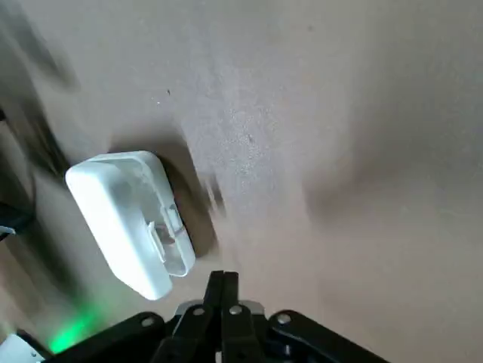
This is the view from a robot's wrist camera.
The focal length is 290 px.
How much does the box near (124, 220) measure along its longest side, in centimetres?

11.5

